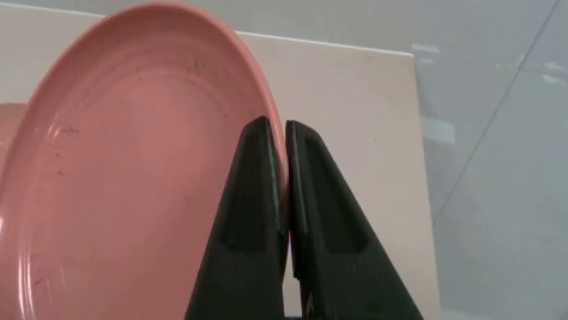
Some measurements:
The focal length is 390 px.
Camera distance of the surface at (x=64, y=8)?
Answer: 70.5 centimetres
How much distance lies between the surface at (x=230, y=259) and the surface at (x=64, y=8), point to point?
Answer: 80.9 centimetres
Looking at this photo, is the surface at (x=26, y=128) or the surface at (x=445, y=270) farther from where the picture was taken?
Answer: the surface at (x=445, y=270)
